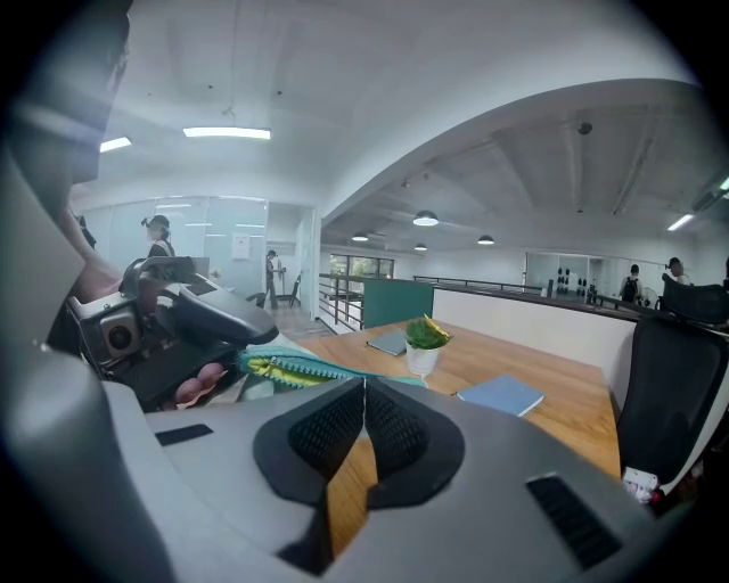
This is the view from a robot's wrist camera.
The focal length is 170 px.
> Taking depth into account, what's the distance between pixel (458, 218) and the zipper located at (291, 368)?
5.97 meters
> Measure how far pixel (325, 270) and pixel (358, 154) are from each other.
3.34 meters
> Which is closer to the camera if you compare pixel (485, 169) and the zipper located at (291, 368)?
the zipper located at (291, 368)
> What's nearer the camera in this picture, pixel (311, 436) or pixel (480, 308)?
pixel (311, 436)
> How far do you reckon pixel (480, 308) is from pixel (278, 171)?
3.69 meters
> Tell me how far into the scene pixel (358, 154) sits, measured from the camera.
2.04 meters
> Is pixel (325, 270) less than 3.2 meters away from where the picture was taken? Reply YES or NO.
NO
> Give me the depth of pixel (278, 171).
2.59 meters
